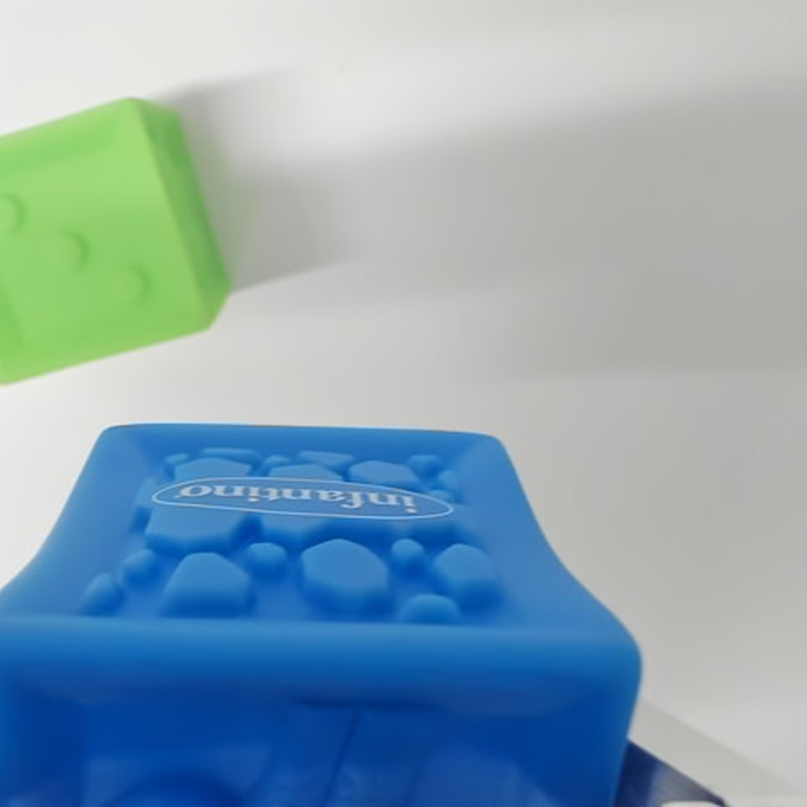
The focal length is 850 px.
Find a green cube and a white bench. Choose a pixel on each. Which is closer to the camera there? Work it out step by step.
Green cube: at (71, 239), depth ≈ 20.0 cm
White bench: at (632, 219), depth ≈ 24.8 cm
Compare the depths: 20.0 < 24.8
Closer to the camera: green cube
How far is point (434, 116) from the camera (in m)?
0.240
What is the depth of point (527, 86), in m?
0.238
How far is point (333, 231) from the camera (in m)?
0.250
